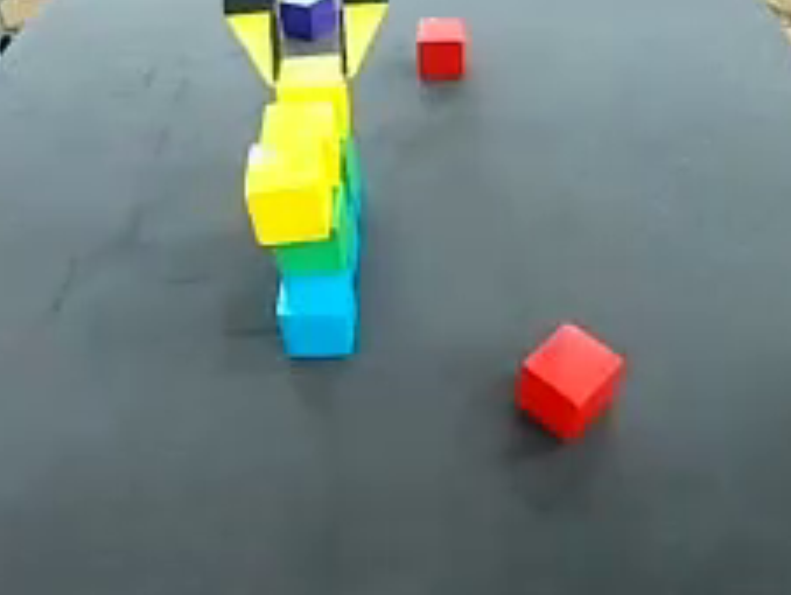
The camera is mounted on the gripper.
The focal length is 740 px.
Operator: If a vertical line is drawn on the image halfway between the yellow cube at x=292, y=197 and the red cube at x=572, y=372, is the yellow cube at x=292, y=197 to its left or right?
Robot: Left.
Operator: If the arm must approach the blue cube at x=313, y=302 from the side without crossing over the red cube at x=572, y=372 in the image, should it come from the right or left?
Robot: Left.
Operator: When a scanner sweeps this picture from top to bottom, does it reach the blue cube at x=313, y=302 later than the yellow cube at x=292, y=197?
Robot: Yes.
